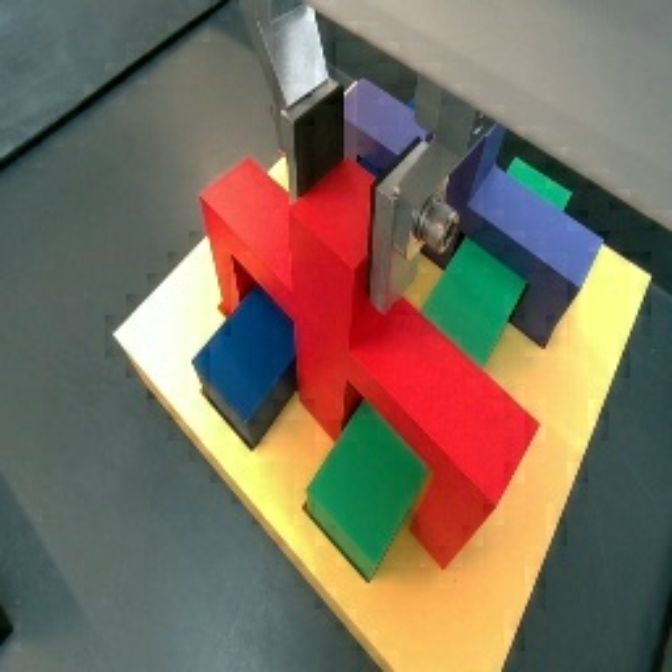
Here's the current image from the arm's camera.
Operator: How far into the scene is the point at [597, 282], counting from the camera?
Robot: 24.8 cm.
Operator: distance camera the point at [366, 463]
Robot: 17.6 cm.
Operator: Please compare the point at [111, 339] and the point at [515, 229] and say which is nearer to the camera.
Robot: The point at [515, 229].
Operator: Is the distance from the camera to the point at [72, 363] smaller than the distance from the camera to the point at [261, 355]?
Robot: No.
